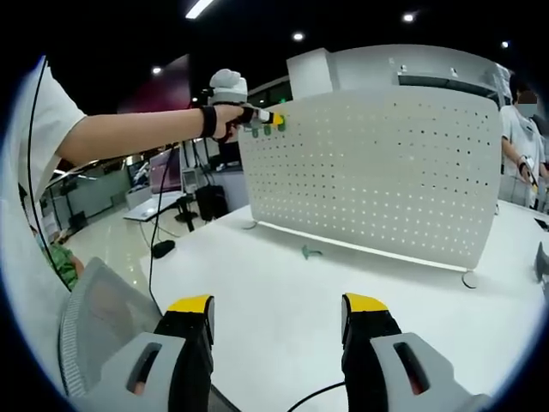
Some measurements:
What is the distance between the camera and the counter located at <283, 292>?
33 cm or so.
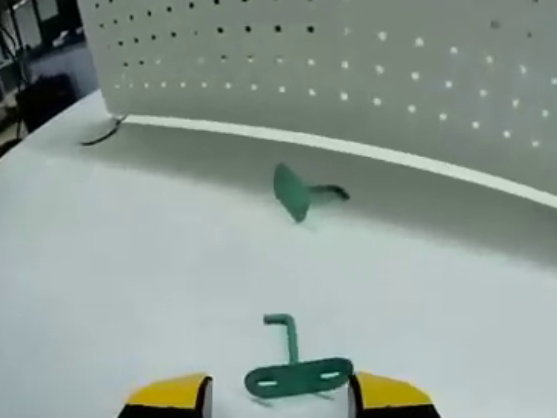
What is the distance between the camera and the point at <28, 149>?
36 cm or so.
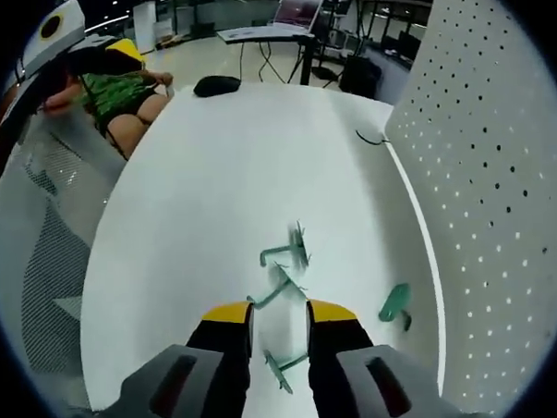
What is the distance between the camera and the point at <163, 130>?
27 cm or so.
